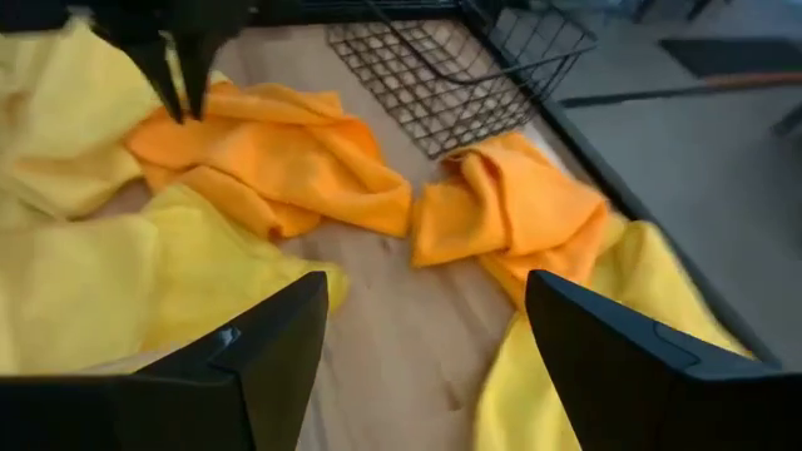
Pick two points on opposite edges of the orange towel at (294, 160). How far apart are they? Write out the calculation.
Real span ≈ 22.6 cm
Opposite edges: (139, 160), (381, 160)
Apparent span = 381 - 139 = 242 px
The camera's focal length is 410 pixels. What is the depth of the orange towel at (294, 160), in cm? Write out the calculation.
Depth = focal length * real span / apparent span = 410 * 22.6 / 242 = 38.3 cm
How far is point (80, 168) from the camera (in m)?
0.33
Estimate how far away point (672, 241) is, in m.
0.44
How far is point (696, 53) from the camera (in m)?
2.69
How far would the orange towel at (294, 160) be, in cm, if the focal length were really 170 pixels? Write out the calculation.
Depth = focal length * real span / apparent span = 170 * 22.6 / 242 = 15.9 cm
